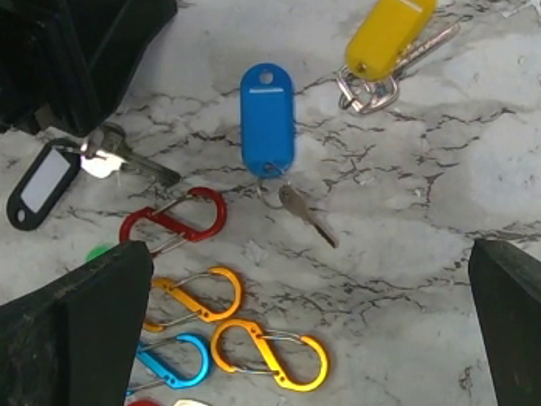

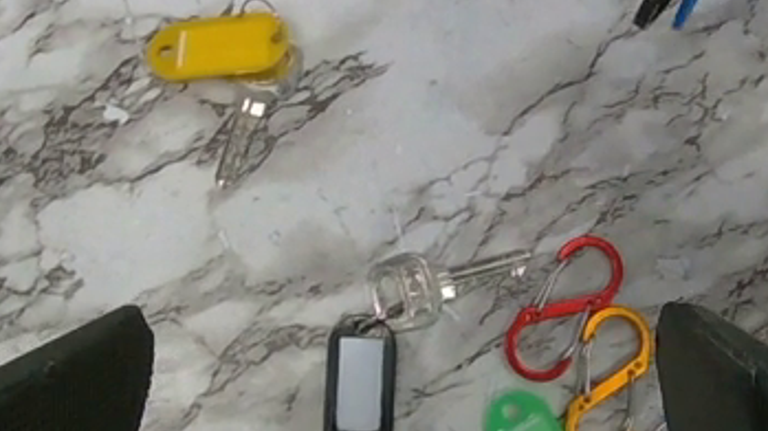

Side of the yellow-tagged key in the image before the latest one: right.
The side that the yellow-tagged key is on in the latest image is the left.
